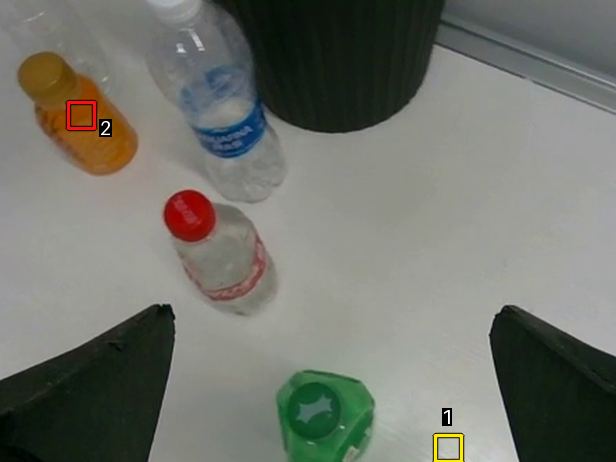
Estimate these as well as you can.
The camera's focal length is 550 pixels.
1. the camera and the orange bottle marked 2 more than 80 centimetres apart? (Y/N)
N
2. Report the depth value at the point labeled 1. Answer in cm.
40.4 centimetres
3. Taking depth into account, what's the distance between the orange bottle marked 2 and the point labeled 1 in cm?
39.8 centimetres
